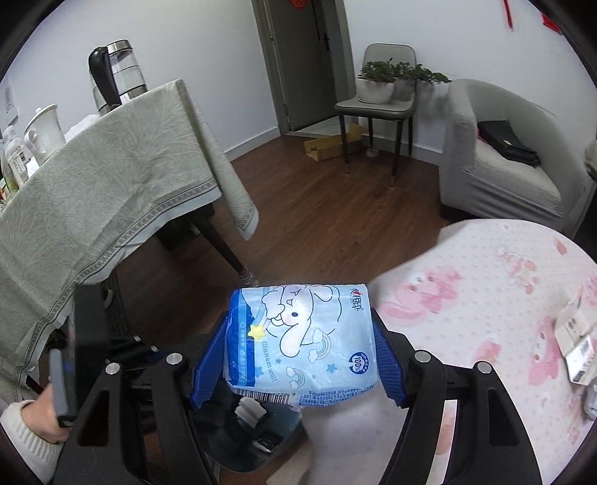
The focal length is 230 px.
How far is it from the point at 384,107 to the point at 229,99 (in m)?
1.28

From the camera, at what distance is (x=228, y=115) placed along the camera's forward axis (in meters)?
1.61

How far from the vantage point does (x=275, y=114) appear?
1.95 meters

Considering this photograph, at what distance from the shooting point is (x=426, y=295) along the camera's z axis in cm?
15.8

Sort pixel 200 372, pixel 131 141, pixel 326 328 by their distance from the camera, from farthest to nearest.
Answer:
pixel 131 141
pixel 326 328
pixel 200 372

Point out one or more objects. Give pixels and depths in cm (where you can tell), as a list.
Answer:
- white sleeve [25, 435]
- kettle [116, 75]
- round table [485, 298]: 14.2 cm
- grey-green cloth [93, 193]
- grey armchair [511, 180]
- bin [243, 444]: 42.5 cm

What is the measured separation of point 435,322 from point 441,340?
0.01 metres

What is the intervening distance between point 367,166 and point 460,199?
2.330ft

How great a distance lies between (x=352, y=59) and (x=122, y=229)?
1674 mm

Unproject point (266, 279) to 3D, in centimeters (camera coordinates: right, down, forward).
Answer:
(-12.1, 10.7, 86.8)

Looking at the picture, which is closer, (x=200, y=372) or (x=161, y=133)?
(x=200, y=372)

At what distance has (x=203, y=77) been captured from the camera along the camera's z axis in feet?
4.13

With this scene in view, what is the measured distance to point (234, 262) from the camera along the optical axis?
745mm

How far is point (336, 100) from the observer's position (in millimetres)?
2356

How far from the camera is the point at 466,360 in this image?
0.376 ft

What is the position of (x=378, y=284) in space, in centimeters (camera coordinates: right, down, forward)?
(7.5, 3.1, 20.3)

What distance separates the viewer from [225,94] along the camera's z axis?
1.48 meters
